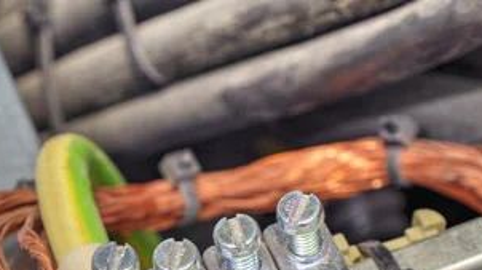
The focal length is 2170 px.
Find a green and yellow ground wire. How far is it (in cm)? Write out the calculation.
Position in the image: (77, 197)
Edges: (48, 141), (142, 269)
Span in pixels = sqrt((142 - 48)**2 + (269 - 141)**2) = 159 px
Physical span ~ 3.5 cm
Depth = focal length * physical span / span in pixels = 2170 * 3.5 / 159 = 47.8 cm
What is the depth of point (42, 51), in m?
0.588
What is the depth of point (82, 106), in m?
0.586
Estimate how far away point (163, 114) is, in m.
0.570
